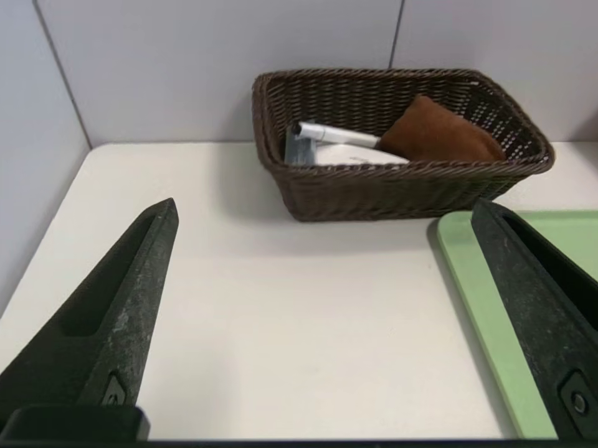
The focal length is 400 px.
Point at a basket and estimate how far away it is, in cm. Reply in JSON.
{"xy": [352, 98], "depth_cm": 50.4}
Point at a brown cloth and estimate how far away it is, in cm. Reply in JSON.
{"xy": [430, 135], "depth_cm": 45.6}
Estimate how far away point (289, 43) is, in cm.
47.4
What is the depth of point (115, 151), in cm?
54.2
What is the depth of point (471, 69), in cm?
49.8
